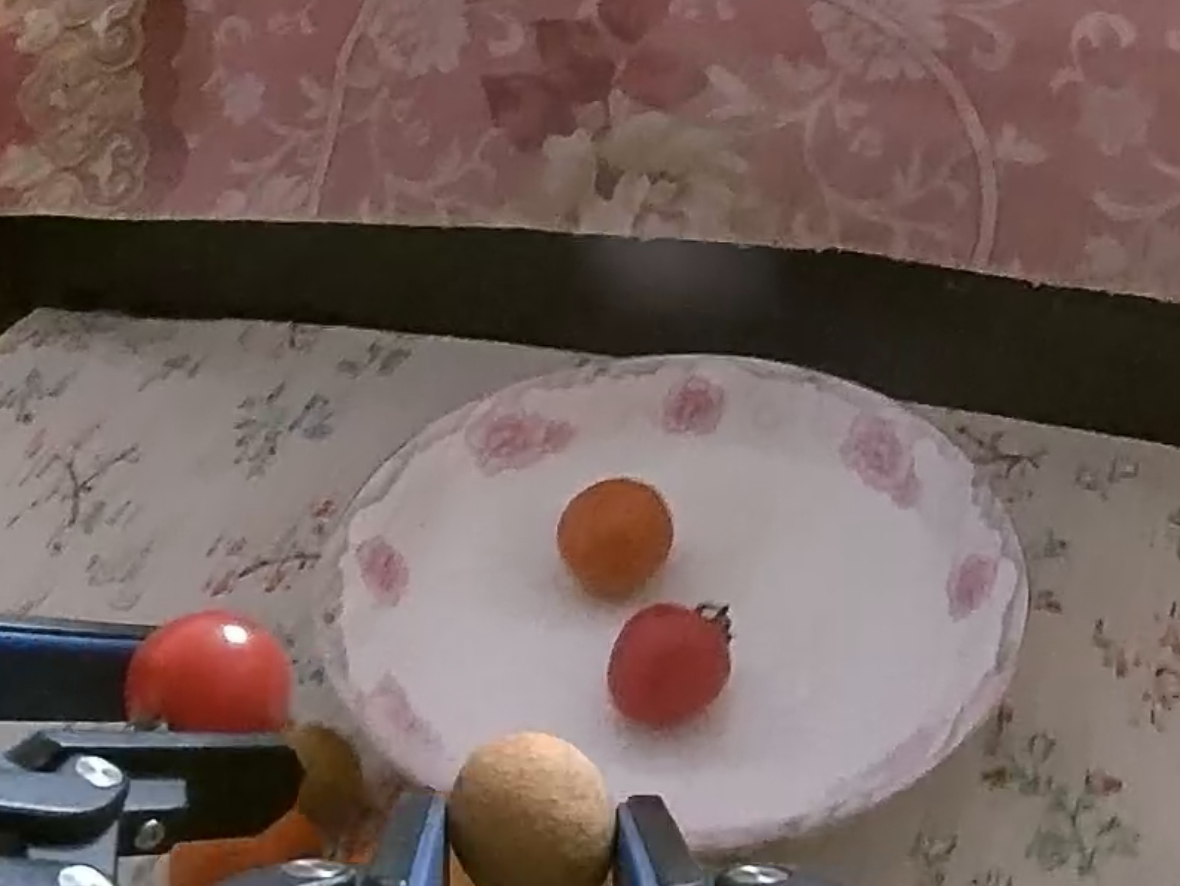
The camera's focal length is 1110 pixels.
(1) Is the brown fruit near 616,532 narrower than a width of 0.044 m?
Solution: yes
(2) In the wrist camera image, does the pink patterned cover near 1036,103 need to be moved right or left to be at the plate near 855,546?
Solution: left
(3) In comparison to the red tomato near 211,668, how is the pink patterned cover near 1036,103 placed relative to the camera: closer or farther?
Solution: farther
(4) With the pink patterned cover near 1036,103 as the reference, is the brown fruit near 616,532 to its left or right in the image?
Solution: left
